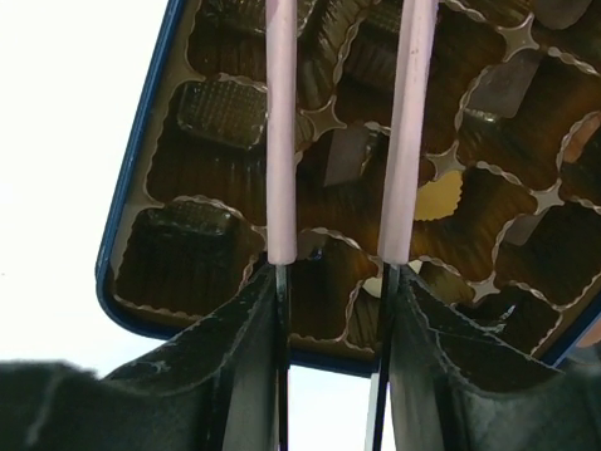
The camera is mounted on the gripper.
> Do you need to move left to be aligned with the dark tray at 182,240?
yes
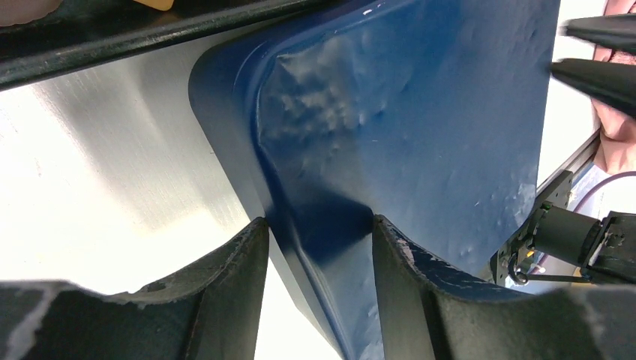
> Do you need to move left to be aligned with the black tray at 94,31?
yes
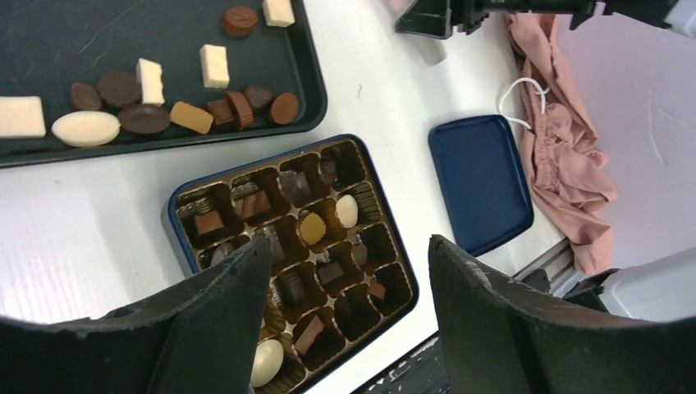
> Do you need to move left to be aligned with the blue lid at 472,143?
no
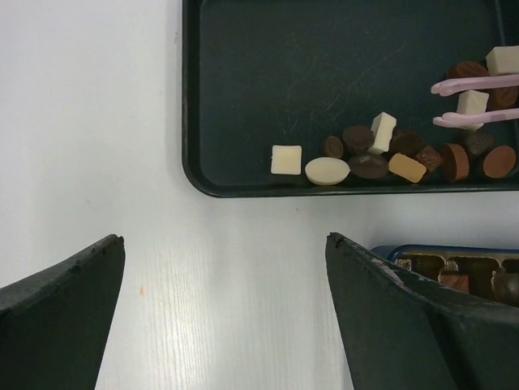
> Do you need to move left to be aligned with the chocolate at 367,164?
no
